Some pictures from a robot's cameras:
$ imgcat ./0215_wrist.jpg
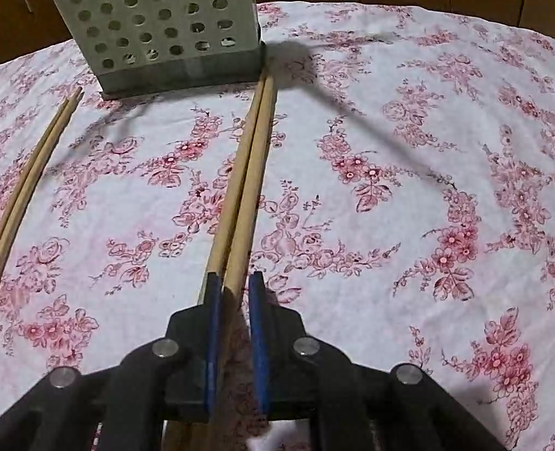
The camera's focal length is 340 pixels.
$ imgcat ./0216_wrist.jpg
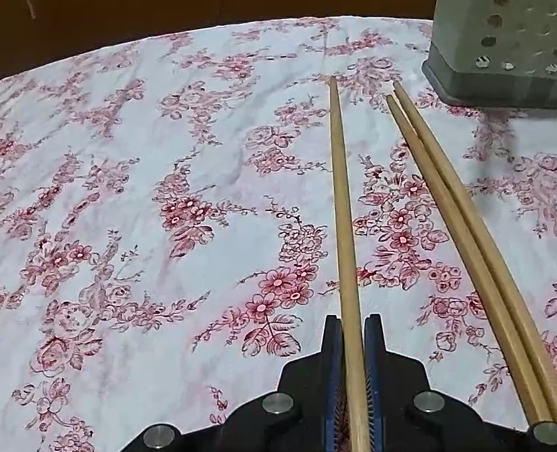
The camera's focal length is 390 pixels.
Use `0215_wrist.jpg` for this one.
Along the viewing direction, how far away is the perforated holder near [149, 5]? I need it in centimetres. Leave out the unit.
16.0
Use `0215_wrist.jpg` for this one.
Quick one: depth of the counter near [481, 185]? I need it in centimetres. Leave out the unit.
15.6
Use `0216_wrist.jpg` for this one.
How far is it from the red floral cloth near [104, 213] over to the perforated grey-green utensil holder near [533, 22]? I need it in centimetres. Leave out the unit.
25.6
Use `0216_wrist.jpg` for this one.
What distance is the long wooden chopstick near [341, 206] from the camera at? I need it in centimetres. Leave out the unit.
16.2
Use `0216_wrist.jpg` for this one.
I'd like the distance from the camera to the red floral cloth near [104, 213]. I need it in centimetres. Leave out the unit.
18.0
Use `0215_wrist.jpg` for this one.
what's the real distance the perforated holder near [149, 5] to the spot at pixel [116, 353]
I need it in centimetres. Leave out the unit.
19.4
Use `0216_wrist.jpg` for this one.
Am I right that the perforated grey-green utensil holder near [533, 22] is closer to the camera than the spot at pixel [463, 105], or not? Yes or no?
yes
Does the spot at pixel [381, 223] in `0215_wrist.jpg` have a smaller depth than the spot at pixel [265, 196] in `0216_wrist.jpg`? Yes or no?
yes
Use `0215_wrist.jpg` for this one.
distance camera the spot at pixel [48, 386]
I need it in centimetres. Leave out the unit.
5.7
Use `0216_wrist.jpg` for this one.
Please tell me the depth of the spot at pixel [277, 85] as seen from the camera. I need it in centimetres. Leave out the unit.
23.8
